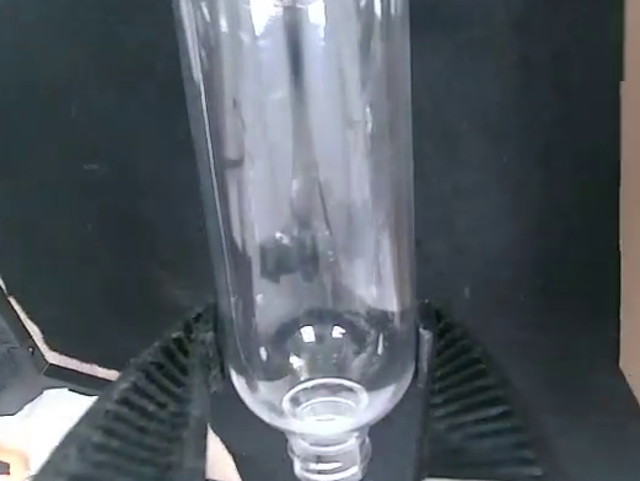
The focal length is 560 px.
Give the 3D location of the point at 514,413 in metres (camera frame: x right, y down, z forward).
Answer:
(0.033, 0.030, 0.096)

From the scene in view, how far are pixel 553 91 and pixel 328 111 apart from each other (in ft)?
0.264

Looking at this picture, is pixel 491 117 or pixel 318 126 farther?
pixel 491 117

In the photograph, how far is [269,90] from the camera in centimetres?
10.3

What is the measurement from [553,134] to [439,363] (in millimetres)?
84

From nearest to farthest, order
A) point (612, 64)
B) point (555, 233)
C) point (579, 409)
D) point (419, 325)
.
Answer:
point (419, 325), point (612, 64), point (555, 233), point (579, 409)

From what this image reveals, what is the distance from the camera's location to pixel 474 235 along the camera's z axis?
6.95 inches

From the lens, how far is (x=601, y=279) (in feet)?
0.597

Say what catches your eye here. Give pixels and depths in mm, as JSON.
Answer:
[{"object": "capless bottle", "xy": [302, 209], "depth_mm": 110}]

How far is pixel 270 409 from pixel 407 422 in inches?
4.40

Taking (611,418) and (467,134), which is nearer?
(467,134)

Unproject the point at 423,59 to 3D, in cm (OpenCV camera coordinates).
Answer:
(2.8, -4.8, 15.1)

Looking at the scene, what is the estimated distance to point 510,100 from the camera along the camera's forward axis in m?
0.156

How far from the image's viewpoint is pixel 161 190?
0.175m

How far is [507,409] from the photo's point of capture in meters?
0.097

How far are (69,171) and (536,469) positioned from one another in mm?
152

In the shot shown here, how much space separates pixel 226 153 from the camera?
11.0 cm

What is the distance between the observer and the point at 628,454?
221 mm
